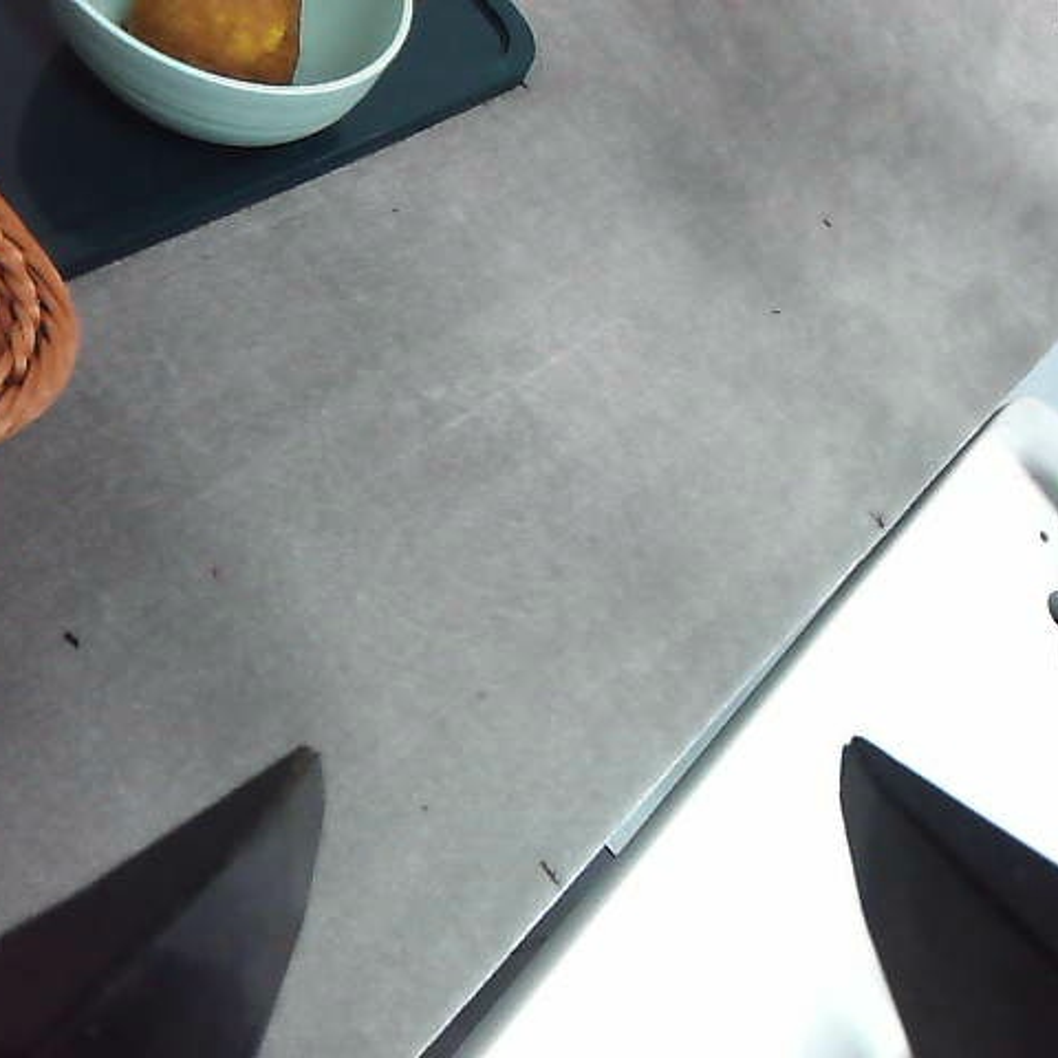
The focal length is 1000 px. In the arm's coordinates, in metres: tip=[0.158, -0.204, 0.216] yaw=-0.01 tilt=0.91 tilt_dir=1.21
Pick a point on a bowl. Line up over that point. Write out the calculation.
Bowl: pixel (351, 38)
Spot straight below the gripper: (310, 933)
Offset right in the image ≈ -0.031 m (measured in the arm's xy plane; from this camera angle, the point appears right of the landing spot)
Offset up in the image ≈ 0.293 m
Image right, in the arm's axes = (cos(yaw), sin(yaw)) = (cos(-0.01), sin(-0.01)) = (1.000, -0.010)
Image up, in the arm's axes = (-sin(yaw), cos(yaw)) = (0.010, 1.000)
Move = offset right × image right + offset up × image up = -0.031 × (1.000, -0.010) + 0.293 × (0.010, 1.000) = (-0.028, 0.293) m
Target = tip + move = (0.158, -0.204) + (-0.028, 0.293) = (0.130, 0.089) m
Distance to move = √((-0.028)² + 0.293²) = 0.294 m
Already lined up (within 0.02 m)? 0.294 ≥ 0.02, so no
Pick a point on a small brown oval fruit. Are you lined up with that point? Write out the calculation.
Small brown oval fruit: pixel (239, 38)
Spot straight below the gripper: (310, 933)
Offset right in the image ≈ -0.066 m
Offset up in the image ≈ 0.261 m
Image right, in the arm's axes = (cos(yaw), sin(yaw)) = (cos(-0.01), sin(-0.01)) = (1.000, -0.010)
Image up, in the arm's axes = (-sin(yaw), cos(yaw)) = (0.010, 1.000)
Move = offset right × image right + offset up × image up = -0.066 × (1.000, -0.010) + 0.261 × (0.010, 1.000) = (-0.063, 0.262) m
Target = tip + move = (0.158, -0.204) + (-0.063, 0.262) = (0.095, 0.058) m
Distance to move = √((-0.063)² + 0.262²) = 0.269 m
Lined up (within 0.02 m)? 0.269 ≥ 0.02, so no
